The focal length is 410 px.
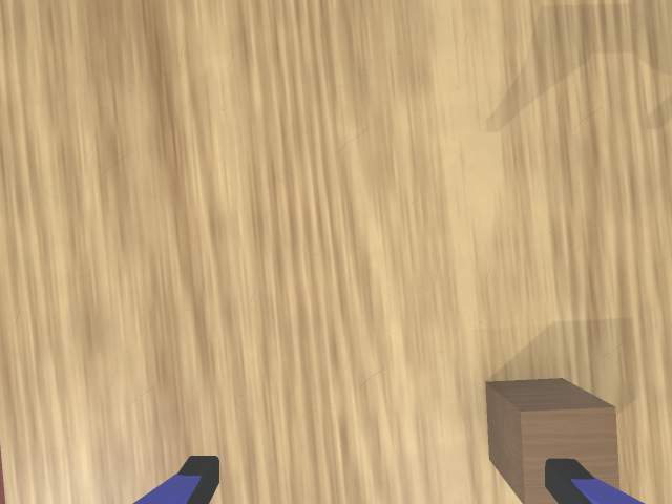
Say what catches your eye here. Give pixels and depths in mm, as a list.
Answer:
- block [548, 432]: 232 mm

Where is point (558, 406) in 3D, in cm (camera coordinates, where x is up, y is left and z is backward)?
(-9.0, -12.9, -23.7)

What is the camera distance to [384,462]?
0.286m

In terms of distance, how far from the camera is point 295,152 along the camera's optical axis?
0.945 ft

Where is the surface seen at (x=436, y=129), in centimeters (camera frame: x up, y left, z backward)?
(8.7, -7.1, -28.8)

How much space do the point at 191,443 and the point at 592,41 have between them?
0.402 meters

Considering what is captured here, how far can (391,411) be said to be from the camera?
0.941ft

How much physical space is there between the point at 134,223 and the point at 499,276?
260 mm

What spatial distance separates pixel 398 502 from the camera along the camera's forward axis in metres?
0.286

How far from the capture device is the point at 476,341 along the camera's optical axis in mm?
287

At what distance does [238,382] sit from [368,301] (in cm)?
10.7

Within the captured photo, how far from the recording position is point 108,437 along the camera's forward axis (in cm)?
28.6

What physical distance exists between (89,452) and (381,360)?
21.5cm

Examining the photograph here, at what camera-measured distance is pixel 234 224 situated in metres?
0.288

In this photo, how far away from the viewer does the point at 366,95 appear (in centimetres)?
28.8
